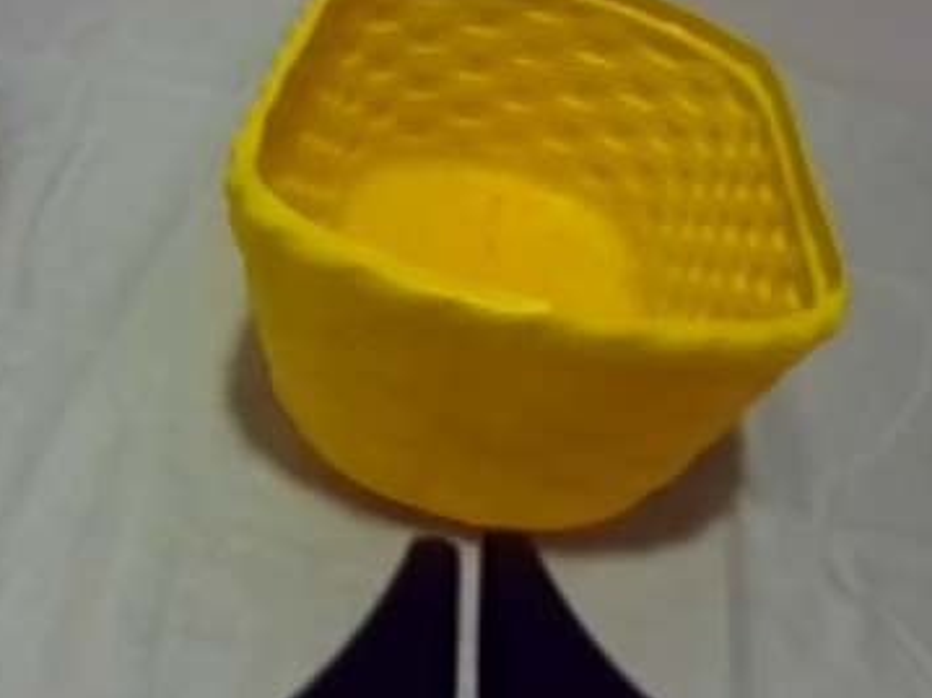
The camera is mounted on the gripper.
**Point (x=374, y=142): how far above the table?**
approx. 2.0 cm

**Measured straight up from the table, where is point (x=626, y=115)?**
approx. 5.1 cm

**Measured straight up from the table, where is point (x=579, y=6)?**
approx. 9.0 cm

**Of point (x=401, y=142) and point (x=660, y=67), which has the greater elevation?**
point (x=660, y=67)

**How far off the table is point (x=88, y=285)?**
approx. 0.0 cm

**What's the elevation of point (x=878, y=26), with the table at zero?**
approx. 4.9 cm

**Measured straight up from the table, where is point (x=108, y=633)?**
approx. 0.0 cm

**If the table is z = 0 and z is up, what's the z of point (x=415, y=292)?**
approx. 10.4 cm

